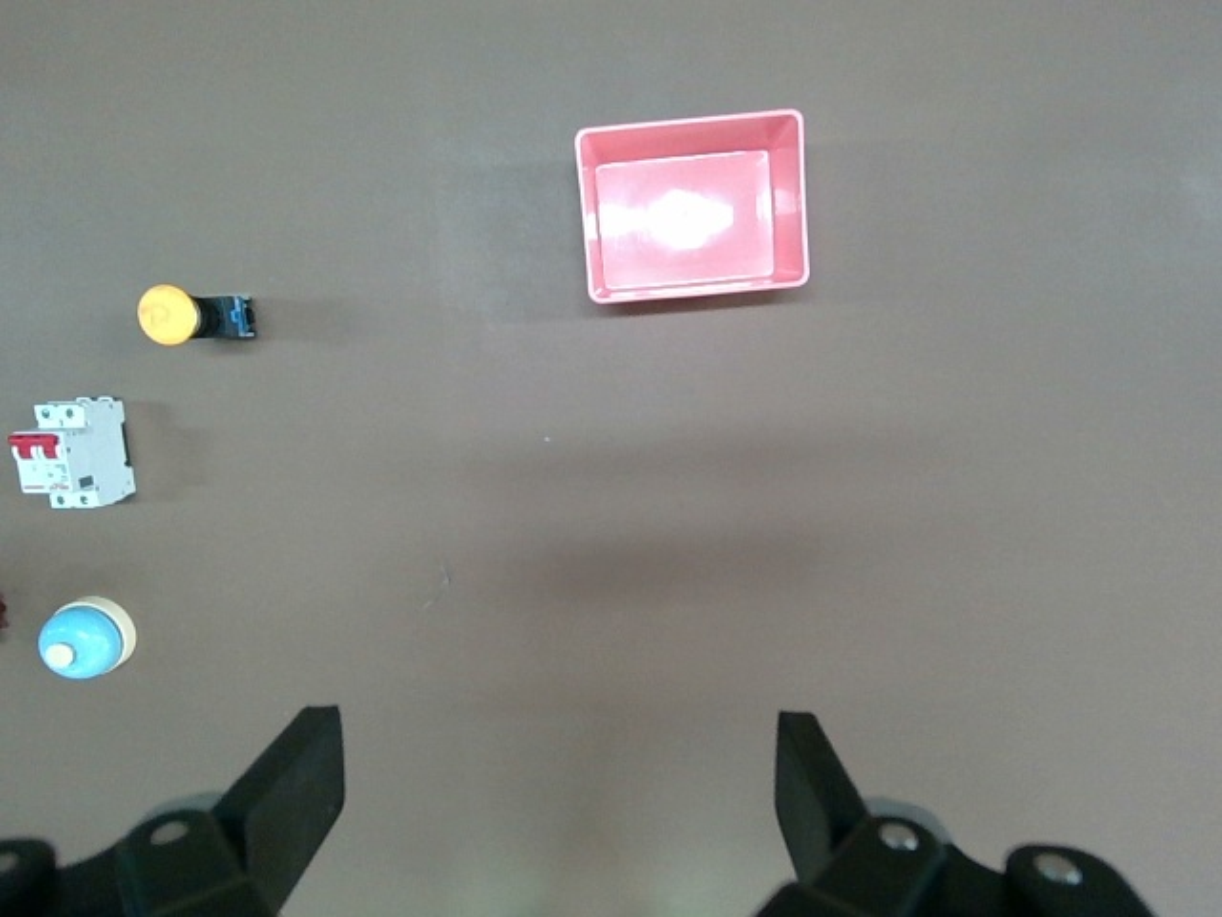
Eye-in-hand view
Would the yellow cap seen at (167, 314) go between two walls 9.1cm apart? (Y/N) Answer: Y
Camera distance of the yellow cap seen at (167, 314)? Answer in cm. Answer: About 48.2cm.
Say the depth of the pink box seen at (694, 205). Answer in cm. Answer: Its depth is about 53.9cm.
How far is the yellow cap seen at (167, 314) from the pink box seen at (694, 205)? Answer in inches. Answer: Around 14.5in, point to point.
